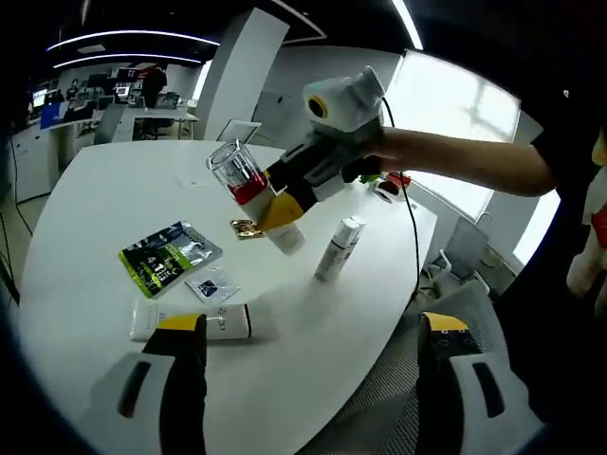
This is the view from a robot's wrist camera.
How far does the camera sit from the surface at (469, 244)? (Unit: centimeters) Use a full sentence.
The surface at (469, 244) has a depth from the camera of 133.9 centimeters.
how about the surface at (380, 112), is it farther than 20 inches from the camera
no
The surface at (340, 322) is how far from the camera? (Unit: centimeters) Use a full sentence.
From the viewpoint of this photo, the surface at (340, 322) is 29.4 centimeters away.
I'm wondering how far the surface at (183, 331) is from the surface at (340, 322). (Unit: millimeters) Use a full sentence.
The surface at (340, 322) and the surface at (183, 331) sit about 266 millimeters from each other.
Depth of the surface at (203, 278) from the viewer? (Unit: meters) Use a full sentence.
In this image, the depth of the surface at (203, 278) is roughly 0.269 meters.
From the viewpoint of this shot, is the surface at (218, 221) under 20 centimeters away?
no
